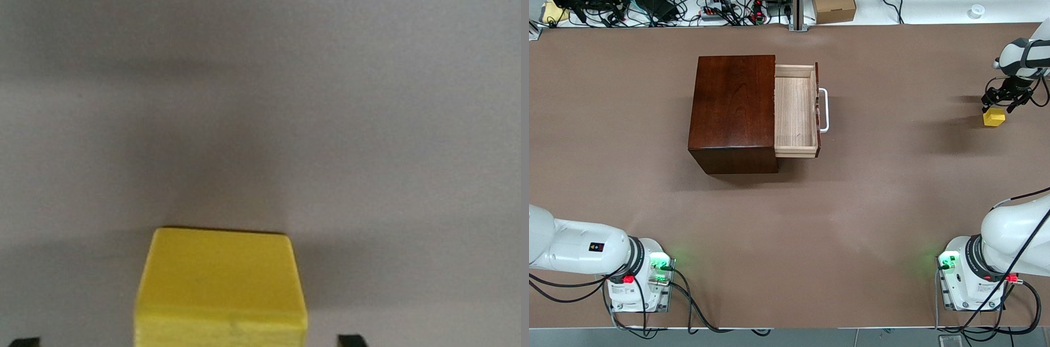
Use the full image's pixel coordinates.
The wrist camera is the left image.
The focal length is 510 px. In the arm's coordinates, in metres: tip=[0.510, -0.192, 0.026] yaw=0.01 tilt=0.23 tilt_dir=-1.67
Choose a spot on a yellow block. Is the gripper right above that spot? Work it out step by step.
Yellow block: pixel (217, 337)
Where the gripper would land: (189, 346)
Gap right in the image ≈ 0.010 m
Gap up in the image ≈ 0.020 m
Image right, in the arm's axes = (cos(yaw), sin(yaw)) = (cos(0.01), sin(0.01)) = (1.000, 0.010)
Image up, in the arm's axes = (-sin(yaw), cos(yaw)) = (-0.010, 1.000)
Move = gap right × image right + gap up × image up = 0.010 × (1.000, 0.010) + 0.020 × (-0.010, 1.000) = (0.010, 0.020) m
Target = tip + move = (0.510, -0.192) + (0.010, 0.020) = (0.520, -0.172) m
Distance to move = √(0.010² + 0.020²) = 0.022 m
Lined up (within 0.02 m)? 0.022 ≥ 0.02, so no
